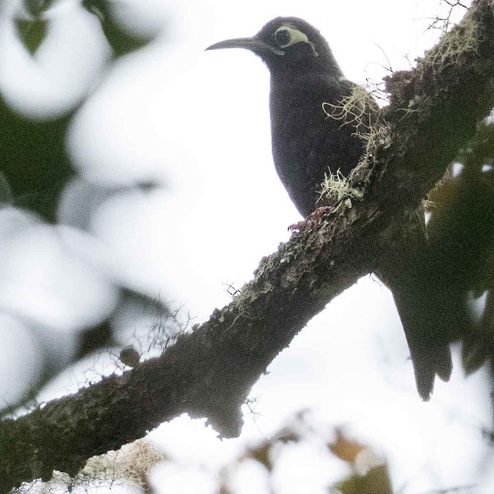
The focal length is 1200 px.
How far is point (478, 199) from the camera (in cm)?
34.2
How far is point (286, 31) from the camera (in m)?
0.76
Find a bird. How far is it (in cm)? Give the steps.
Location: (334, 152)
Edge pixels: (267, 22), (448, 378)
Apparent size = √((448 − 267)² + (378 − 22)²) = 399 px
True size ≈ 22.0 cm
Distance from the camera = focal length × true size / apparent size = 1200 × 22.0 / 399 = 66.2 cm
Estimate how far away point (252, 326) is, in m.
0.52
